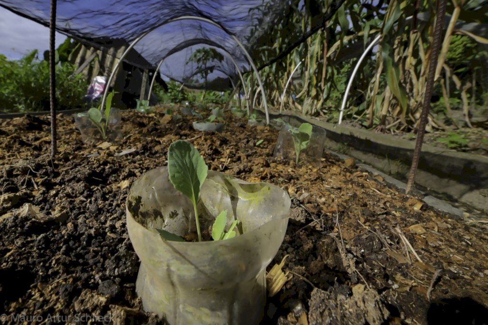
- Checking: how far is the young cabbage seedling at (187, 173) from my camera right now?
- approx. 21.8 cm
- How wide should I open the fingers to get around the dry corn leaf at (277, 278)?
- approx. 1.6 cm
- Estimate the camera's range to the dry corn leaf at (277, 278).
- approx. 23.6 cm
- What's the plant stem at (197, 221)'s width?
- approx. 0.3 cm
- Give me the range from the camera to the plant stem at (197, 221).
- approx. 22.3 cm
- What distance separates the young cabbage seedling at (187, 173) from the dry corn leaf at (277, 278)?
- approx. 10.9 cm
